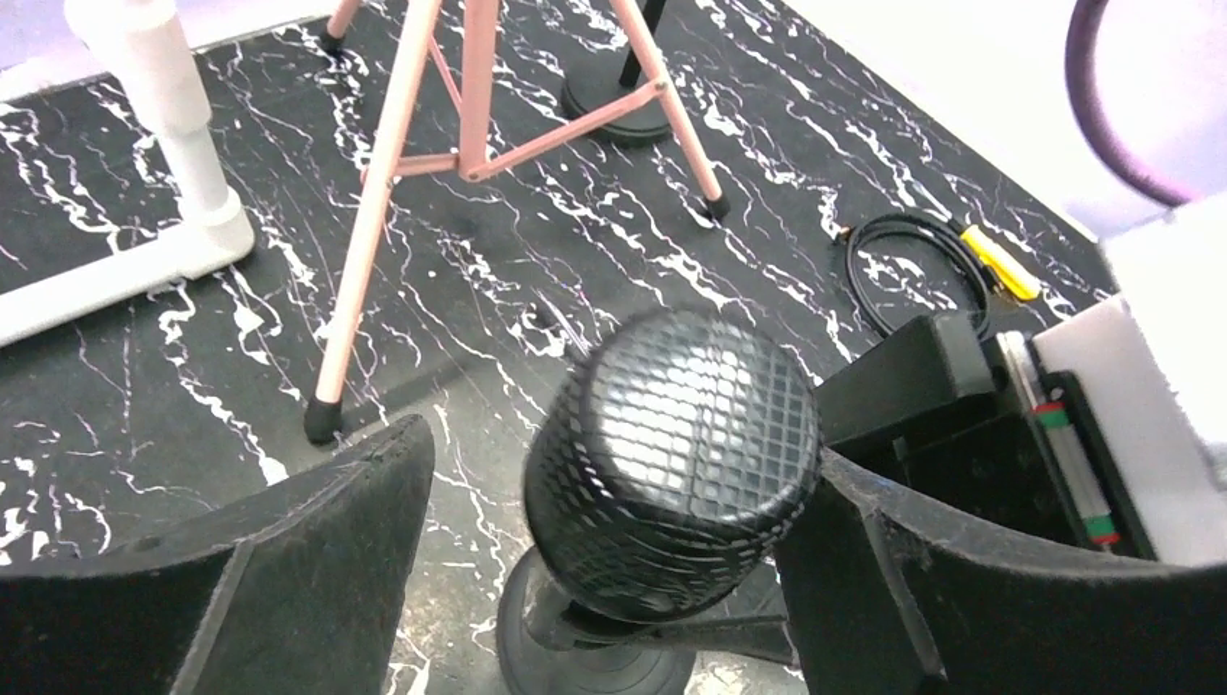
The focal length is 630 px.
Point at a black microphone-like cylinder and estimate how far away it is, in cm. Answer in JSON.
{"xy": [670, 474], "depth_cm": 8.6}
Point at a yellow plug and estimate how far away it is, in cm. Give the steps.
Position in the image: (1020, 281)
Edges: (962, 232), (1037, 297)
Size in the image = sqrt((1037 - 962)^2 + (297 - 232)^2) = 99 px
Physical size ≈ 8.6 cm
Depth = focal length * physical size / size in the image = 630 * 8.6 / 99 = 54.7 cm
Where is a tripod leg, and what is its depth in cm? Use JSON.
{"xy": [321, 423], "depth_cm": 36.1}
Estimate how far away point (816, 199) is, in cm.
57.2
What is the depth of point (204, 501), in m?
0.34
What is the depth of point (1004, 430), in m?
0.14
